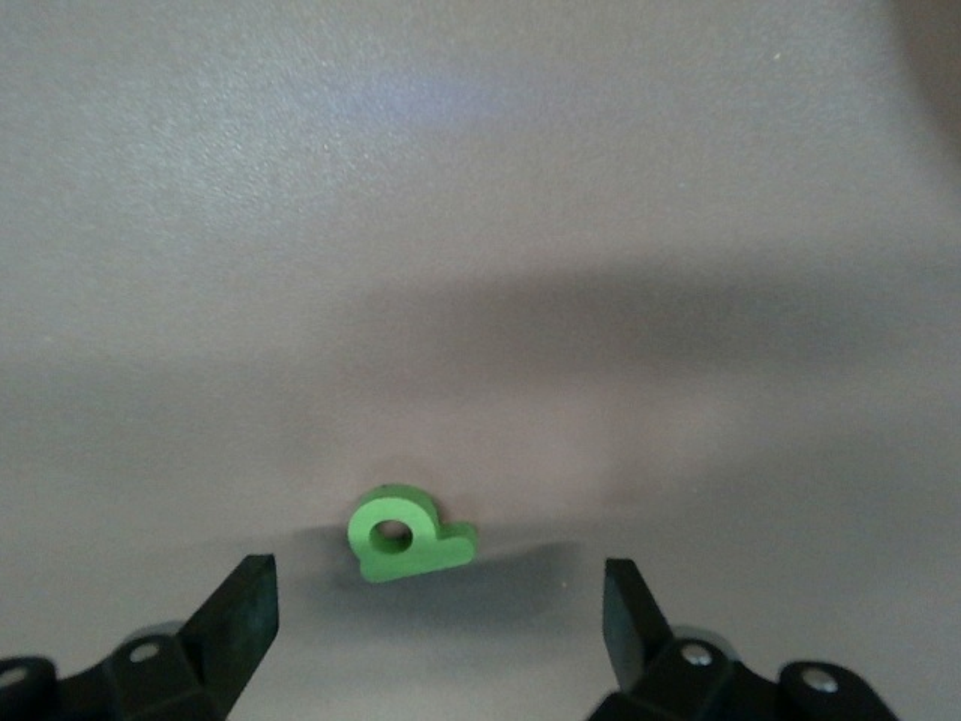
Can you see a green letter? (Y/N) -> Y
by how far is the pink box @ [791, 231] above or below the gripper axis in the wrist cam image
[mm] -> no pink box visible
